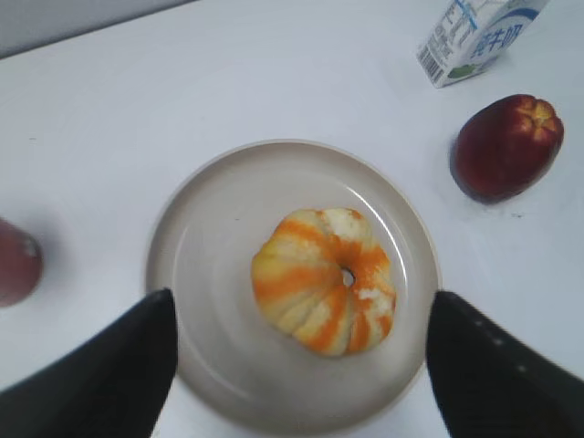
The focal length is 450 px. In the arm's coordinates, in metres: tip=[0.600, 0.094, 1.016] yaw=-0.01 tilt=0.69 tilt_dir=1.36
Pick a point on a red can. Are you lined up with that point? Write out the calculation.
Red can: at (16, 260)
Going straight down, the gripper lands at: (245, 343)
Gap right in the picture: about -0.163 m
Gap up in the picture: about 0.053 m
Picture right, in the arm's axes = (cos(yaw), sin(yaw)) = (cos(-0.01), sin(-0.01)) = (1.000, -0.010)
Picture up, in the arm's axes = (-sin(yaw), cos(yaw)) = (0.010, 1.000)
Move = gap right * picture right + gap up * picture up = -0.163 * (1.000, -0.010) + 0.053 * (0.010, 1.000) = (-0.162, 0.055) m
New position = tip + move = (0.600, 0.094) + (-0.162, 0.055) = (0.438, 0.149) m
Distance to move = sqrt((-0.162)^2 + 0.055^2) = 0.171 m
Lined up (within 0.02 m)? 0.171 >= 0.02, so no
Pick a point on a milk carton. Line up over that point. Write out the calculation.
Milk carton: at (476, 35)
Going straight down, the gripper lands at: (245, 343)
Gap right in the picture: about 0.178 m
Gap up in the picture: about 0.253 m
Picture right, in the arm's axes = (cos(yaw), sin(yaw)) = (cos(-0.01), sin(-0.01)) = (1.000, -0.010)
Picture up, in the arm's axes = (-sin(yaw), cos(yaw)) = (0.010, 1.000)
Move = gap right * picture right + gap up * picture up = 0.178 * (1.000, -0.010) + 0.253 * (0.010, 1.000) = (0.181, 0.251) m
New position = tip + move = (0.600, 0.094) + (0.181, 0.251) = (0.781, 0.345) m
Distance to move = sqrt(0.181^2 + 0.251^2) = 0.309 m
Already lined up (within 0.02 m)? 0.309 >= 0.02, so no
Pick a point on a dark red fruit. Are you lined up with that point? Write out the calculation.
Dark red fruit: at (506, 147)
Going straight down, the gripper lands at: (245, 343)
Gap right in the picture: about 0.191 m
Gap up in the picture: about 0.149 m
Picture right, in the arm's axes = (cos(yaw), sin(yaw)) = (cos(-0.01), sin(-0.01)) = (1.000, -0.010)
Picture up, in the arm's axes = (-sin(yaw), cos(yaw)) = (0.010, 1.000)
Move = gap right * picture right + gap up * picture up = 0.191 * (1.000, -0.010) + 0.149 * (0.010, 1.000) = (0.192, 0.147) m
New position = tip + move = (0.600, 0.094) + (0.192, 0.147) = (0.792, 0.241) m
Distance to move = sqrt(0.192^2 + 0.147^2) = 0.242 m
Lined up (within 0.02 m)? 0.242 >= 0.02, so no
